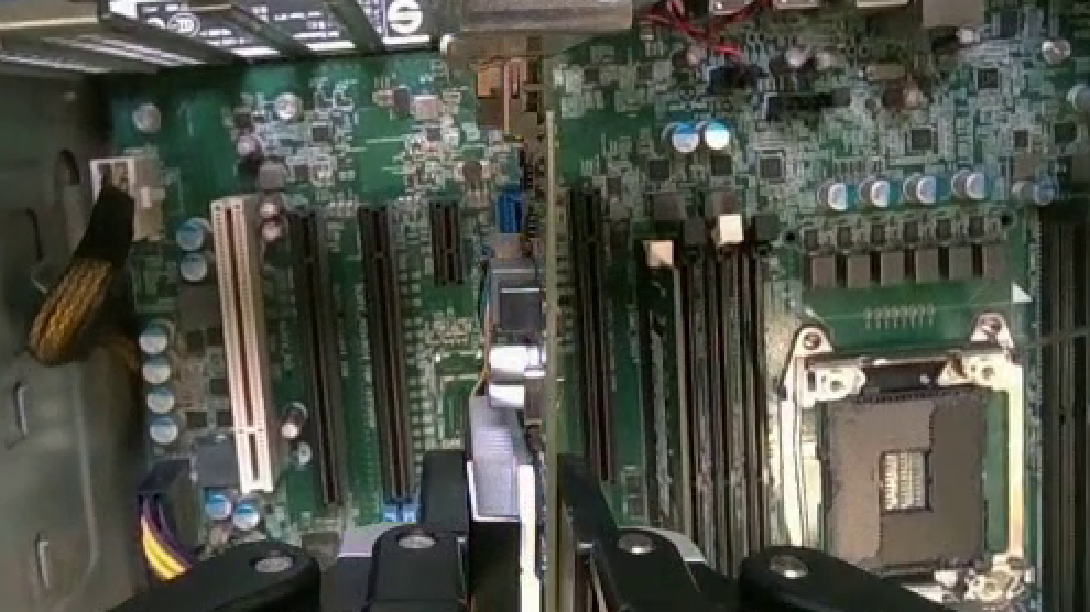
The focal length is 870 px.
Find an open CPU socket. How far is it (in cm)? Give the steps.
Pixel: (903, 474)
Edge pixels: (774, 459), (1025, 459)
Apparent size = 1025 - 774 = 251 px
Real size: about 7.9 cm
Depth = focal length * real size / apparent size = 870 * 7.9 / 251 = 27.4 cm
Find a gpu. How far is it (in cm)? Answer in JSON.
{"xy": [516, 326], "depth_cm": 14.8}
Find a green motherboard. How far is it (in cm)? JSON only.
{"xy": [335, 126], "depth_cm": 25.5}
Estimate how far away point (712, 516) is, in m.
0.264
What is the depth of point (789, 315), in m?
0.262
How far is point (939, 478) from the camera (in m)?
0.265
